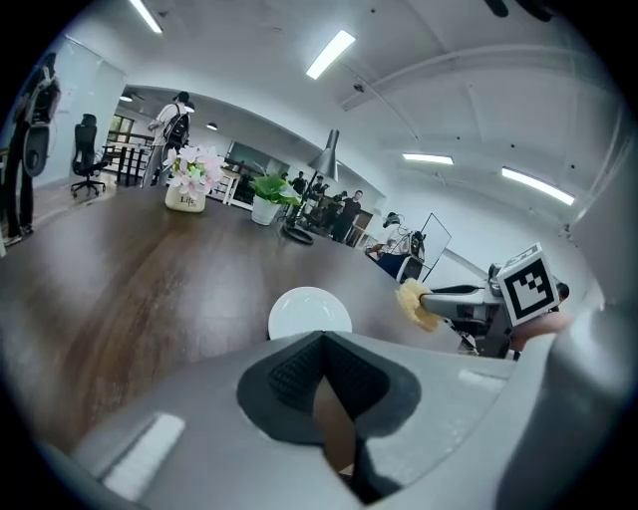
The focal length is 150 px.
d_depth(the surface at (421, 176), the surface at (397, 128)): 1.16 metres
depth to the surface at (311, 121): 2.77 metres
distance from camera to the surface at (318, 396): 0.13 metres
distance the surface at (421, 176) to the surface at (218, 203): 5.31 metres
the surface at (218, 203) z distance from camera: 0.54 metres
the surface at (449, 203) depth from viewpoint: 3.11 metres
